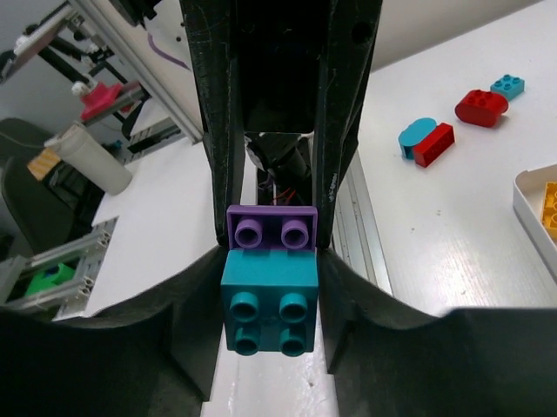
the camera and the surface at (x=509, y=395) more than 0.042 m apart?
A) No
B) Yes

A

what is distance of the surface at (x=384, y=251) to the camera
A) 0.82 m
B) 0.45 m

B

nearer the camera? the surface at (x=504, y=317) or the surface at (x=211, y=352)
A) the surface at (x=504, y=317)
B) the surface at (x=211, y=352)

A

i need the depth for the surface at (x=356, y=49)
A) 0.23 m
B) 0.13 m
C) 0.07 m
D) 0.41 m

B

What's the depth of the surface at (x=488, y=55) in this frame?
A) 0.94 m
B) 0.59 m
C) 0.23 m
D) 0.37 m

B

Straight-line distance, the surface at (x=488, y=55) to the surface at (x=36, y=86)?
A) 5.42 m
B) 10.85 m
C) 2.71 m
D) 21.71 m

C

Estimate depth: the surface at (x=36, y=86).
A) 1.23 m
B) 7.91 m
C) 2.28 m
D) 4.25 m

C

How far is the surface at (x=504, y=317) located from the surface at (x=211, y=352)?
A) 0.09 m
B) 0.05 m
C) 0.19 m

A

